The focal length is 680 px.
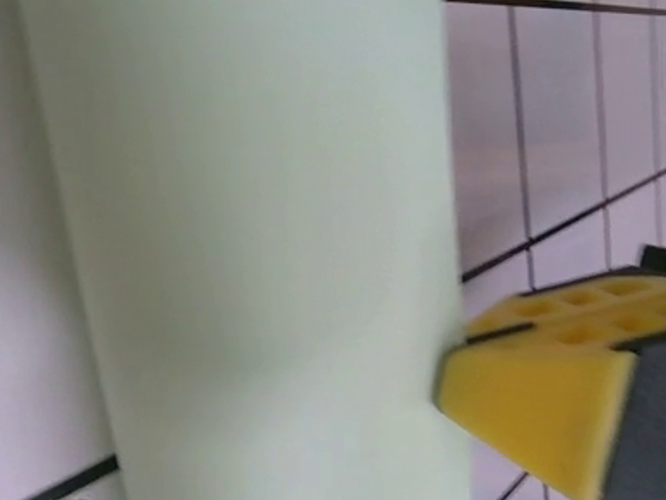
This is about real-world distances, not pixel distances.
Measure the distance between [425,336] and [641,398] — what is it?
44mm

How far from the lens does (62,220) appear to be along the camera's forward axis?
0.427 ft

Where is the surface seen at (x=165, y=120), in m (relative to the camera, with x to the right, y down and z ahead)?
(-0.028, -0.021, 0.110)

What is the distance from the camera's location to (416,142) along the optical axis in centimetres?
13.9

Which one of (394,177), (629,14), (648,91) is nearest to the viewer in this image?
(394,177)

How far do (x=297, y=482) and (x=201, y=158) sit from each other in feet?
0.217

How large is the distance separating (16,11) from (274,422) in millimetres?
91

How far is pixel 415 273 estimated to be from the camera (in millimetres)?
144

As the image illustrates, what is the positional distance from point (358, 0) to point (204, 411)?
0.261ft

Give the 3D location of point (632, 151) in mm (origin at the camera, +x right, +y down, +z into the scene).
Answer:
(173, -57, 411)

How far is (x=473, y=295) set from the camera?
264 millimetres

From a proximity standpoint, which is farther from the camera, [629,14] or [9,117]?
[629,14]

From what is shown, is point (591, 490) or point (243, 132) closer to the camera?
point (243, 132)

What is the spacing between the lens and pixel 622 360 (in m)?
0.137

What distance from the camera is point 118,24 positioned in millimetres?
106

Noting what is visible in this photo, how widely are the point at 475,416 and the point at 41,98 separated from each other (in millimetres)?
111

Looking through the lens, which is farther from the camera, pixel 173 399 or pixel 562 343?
pixel 562 343

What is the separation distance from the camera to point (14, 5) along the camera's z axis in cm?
12.3

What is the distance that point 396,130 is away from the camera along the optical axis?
134 mm

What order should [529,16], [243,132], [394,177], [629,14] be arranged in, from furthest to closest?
[629,14] > [529,16] > [394,177] > [243,132]

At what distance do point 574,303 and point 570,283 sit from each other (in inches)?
0.41

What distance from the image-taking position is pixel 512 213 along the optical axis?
0.289 meters

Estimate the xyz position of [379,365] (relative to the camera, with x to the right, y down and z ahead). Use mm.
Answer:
(9, 24, 141)
